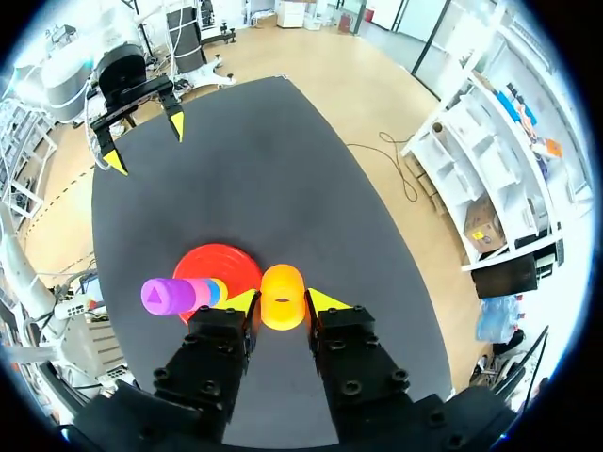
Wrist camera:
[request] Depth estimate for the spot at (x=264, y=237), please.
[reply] 358 millimeters.
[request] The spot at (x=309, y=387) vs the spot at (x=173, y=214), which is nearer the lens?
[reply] The spot at (x=309, y=387).
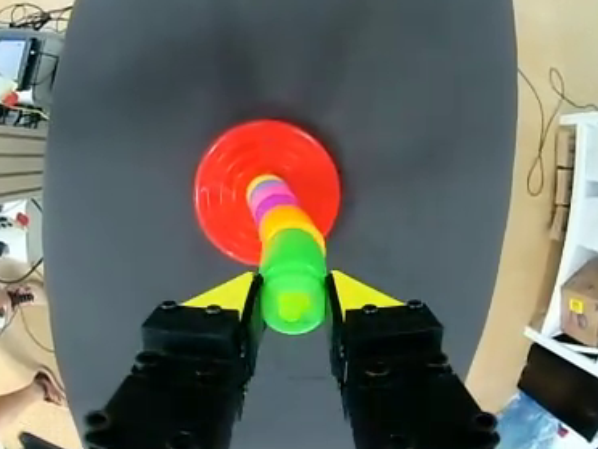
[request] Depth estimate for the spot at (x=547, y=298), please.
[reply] 1387 millimeters.
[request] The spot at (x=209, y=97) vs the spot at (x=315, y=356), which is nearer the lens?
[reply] The spot at (x=209, y=97).
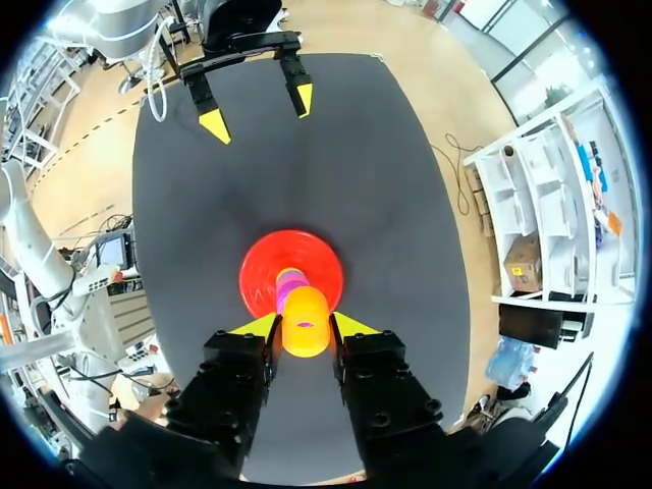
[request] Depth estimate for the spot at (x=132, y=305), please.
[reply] 478 millimeters.
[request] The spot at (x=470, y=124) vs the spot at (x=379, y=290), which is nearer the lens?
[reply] The spot at (x=379, y=290).
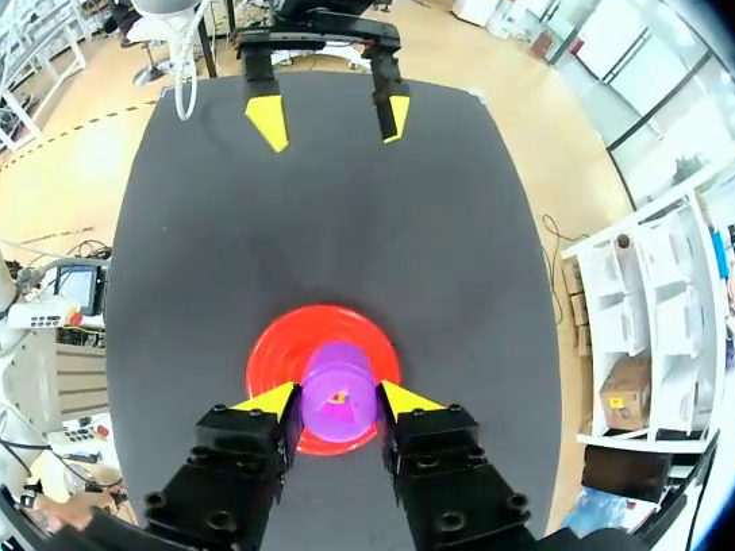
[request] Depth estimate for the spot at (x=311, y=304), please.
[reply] 324 millimeters.
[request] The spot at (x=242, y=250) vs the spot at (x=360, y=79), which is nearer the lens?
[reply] The spot at (x=242, y=250).
